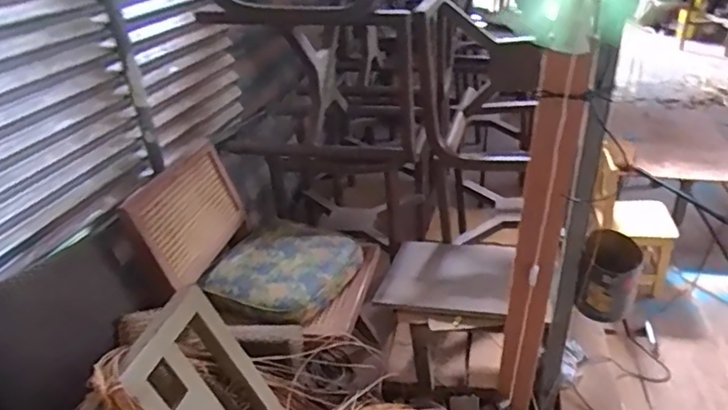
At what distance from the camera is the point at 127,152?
1.82 meters

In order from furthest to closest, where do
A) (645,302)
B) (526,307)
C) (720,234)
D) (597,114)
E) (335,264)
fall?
(720,234), (645,302), (335,264), (526,307), (597,114)

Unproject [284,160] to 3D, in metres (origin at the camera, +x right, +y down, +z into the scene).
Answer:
(-0.304, -0.169, 2.179)

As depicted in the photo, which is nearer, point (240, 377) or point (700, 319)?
point (240, 377)

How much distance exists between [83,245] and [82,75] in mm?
475

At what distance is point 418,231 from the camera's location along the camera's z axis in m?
2.42

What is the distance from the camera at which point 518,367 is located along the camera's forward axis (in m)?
1.59

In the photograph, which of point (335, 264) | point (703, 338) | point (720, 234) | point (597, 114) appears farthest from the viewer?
point (720, 234)

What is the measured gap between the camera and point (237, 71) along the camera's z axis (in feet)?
7.96

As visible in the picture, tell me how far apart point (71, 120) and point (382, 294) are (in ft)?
3.38

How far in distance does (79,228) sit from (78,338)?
325 millimetres

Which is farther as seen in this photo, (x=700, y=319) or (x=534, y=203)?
(x=700, y=319)

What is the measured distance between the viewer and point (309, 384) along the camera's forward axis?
1.54 metres

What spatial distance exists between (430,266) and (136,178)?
1001 mm

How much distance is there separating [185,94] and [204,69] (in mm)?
125

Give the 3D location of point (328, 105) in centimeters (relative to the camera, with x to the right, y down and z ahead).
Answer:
(-12.8, -36.6, 207.8)

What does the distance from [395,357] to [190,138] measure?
3.685ft

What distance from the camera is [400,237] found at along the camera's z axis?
2.17 m

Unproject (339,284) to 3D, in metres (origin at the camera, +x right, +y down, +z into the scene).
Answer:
(-0.071, 0.240, 1.669)

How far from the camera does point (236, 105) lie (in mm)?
2406

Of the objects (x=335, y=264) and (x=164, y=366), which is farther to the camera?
(x=335, y=264)

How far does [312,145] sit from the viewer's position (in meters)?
2.08

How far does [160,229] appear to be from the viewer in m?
1.58
